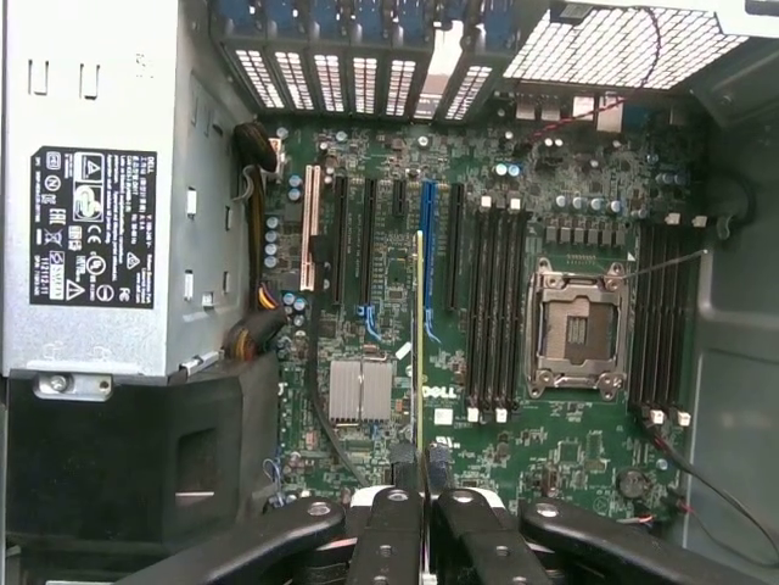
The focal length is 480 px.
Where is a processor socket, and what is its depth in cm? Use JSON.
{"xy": [577, 328], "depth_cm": 35.3}
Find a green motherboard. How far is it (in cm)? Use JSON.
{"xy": [586, 189], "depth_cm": 35.1}
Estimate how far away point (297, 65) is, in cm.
25.8
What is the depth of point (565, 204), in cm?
35.0
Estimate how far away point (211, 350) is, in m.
0.26
